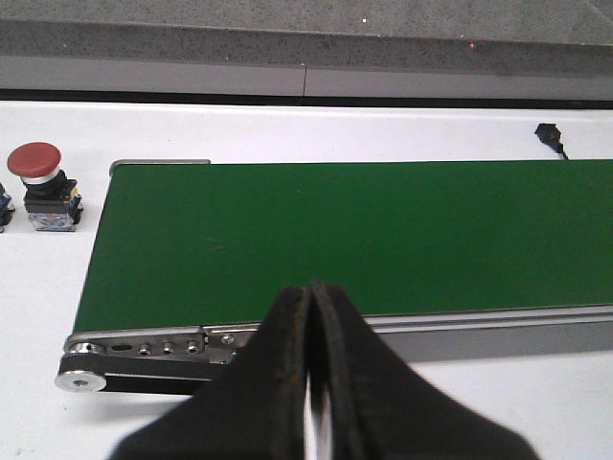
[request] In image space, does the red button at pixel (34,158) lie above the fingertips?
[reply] Yes.
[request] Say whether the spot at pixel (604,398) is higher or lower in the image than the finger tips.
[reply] In the image, the spot at pixel (604,398) appears lower than the finger tips.
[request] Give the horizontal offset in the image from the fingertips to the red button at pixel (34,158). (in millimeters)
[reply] 210 millimeters to the left, more or less.
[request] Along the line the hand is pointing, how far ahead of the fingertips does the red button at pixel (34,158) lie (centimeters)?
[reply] That'd be 27.1 centimeters.
